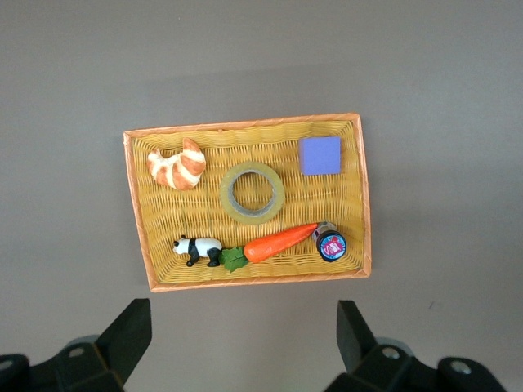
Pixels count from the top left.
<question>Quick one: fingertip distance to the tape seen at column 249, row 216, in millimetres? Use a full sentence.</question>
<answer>The distance separating the tape seen at column 249, row 216 from the fingertips is 388 mm.</answer>
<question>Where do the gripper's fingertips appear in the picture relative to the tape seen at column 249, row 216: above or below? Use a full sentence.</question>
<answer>In the picture, the gripper's fingertips are below the tape seen at column 249, row 216.</answer>
